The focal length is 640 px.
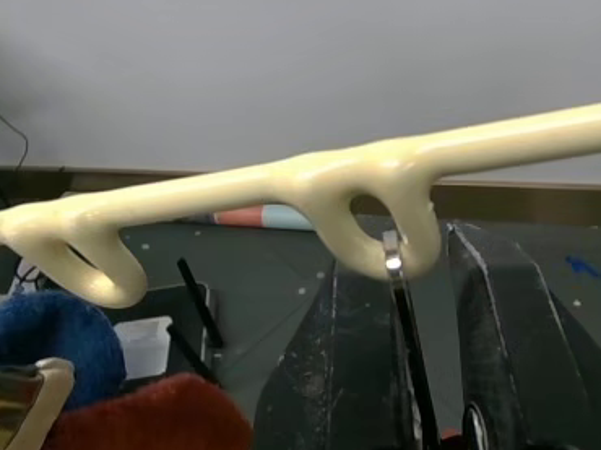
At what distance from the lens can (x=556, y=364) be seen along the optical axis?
6.5cm

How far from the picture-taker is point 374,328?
0.233 feet

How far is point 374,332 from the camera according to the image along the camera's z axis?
0.232 feet

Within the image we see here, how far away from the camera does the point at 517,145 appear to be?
70mm

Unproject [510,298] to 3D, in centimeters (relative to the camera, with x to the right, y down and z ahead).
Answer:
(2.5, 0.9, 7.3)

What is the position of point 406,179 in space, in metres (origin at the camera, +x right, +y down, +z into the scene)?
(0.013, -0.005, 0.075)

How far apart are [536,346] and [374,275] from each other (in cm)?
2.1

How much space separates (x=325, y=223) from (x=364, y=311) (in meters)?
0.012

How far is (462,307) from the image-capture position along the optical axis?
8.1cm

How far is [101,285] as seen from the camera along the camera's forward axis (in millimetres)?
94

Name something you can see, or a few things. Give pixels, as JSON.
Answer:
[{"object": "blue sock", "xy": [25, 340]}, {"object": "metal clip", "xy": [405, 333]}]

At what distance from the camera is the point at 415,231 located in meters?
0.078

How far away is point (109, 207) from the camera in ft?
0.283

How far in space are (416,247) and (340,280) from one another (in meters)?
0.011
